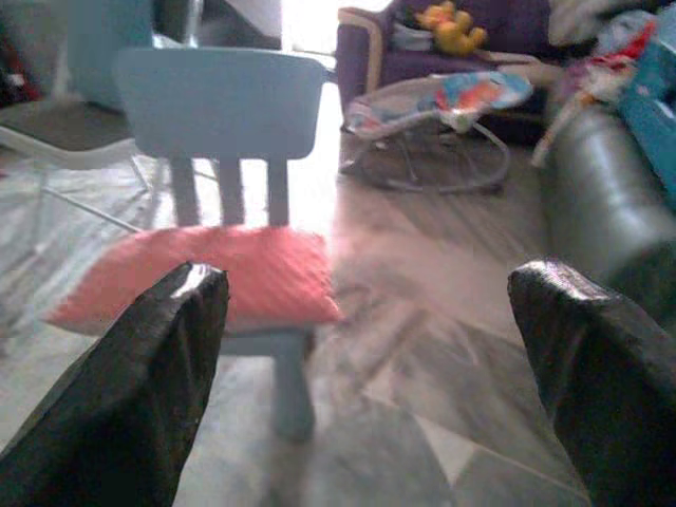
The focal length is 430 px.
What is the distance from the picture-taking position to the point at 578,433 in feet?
0.25

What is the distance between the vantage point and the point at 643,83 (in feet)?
3.15

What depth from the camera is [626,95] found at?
1042 millimetres

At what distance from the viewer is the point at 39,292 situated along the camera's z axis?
1.08 meters

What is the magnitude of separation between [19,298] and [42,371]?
26.5 centimetres

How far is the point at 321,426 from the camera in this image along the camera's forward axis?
0.85m

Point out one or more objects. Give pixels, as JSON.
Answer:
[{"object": "purple armchair", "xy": [475, 53]}, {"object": "yellow plush toy", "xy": [448, 25]}, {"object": "baby bouncer", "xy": [432, 105]}]

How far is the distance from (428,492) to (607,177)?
2.320ft

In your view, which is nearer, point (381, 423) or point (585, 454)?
point (585, 454)

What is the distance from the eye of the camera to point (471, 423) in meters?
0.86

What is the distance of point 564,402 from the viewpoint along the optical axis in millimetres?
81

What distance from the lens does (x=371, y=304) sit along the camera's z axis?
111.0 cm

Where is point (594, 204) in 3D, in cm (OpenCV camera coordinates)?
(51.9, -8.8, 86.6)

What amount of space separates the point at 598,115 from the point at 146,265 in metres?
1.13

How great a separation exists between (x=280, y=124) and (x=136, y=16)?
0.49 meters

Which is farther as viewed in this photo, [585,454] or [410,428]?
[410,428]

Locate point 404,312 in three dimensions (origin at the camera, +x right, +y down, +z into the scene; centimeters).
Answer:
(16.9, 16.3, 109.3)

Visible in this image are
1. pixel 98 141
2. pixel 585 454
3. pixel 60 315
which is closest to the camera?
pixel 585 454
